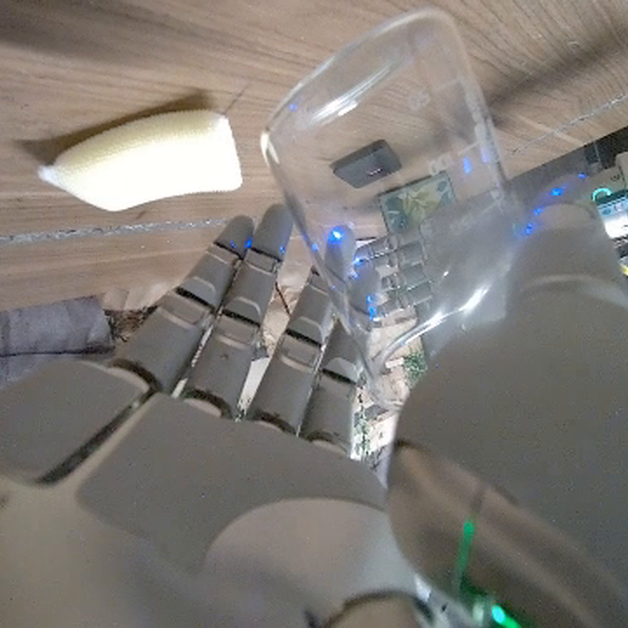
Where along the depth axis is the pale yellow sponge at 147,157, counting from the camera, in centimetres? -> 21.7 cm
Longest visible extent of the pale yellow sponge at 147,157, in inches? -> 4.1 in
